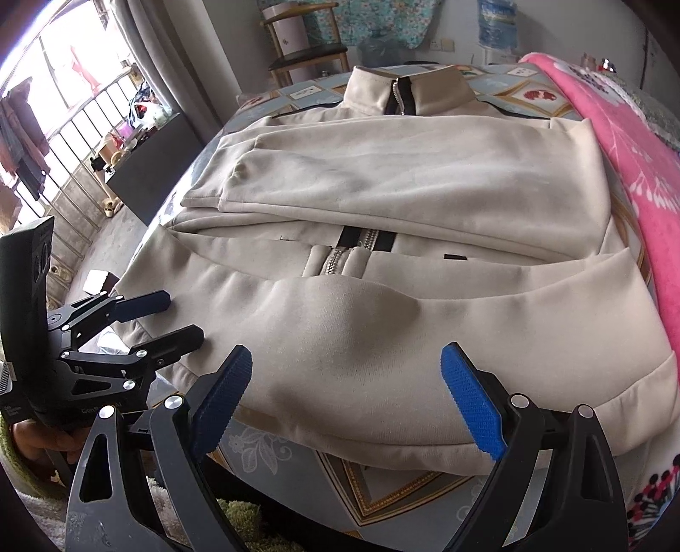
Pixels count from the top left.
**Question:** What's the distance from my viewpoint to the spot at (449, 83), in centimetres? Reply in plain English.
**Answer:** Relative to the camera, the spot at (449, 83) sits at a depth of 24.3 cm.

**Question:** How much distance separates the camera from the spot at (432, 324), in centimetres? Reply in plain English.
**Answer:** The depth of the spot at (432, 324) is 13.9 cm.

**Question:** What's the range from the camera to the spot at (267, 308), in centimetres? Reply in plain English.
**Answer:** Seen from the camera, the spot at (267, 308) lies at a depth of 16.3 cm.

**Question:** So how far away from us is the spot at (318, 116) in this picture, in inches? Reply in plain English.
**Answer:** Measured from the camera, the spot at (318, 116) is 12.3 in away.

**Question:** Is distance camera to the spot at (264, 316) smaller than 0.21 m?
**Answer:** Yes.

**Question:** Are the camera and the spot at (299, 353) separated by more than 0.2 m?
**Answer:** No.

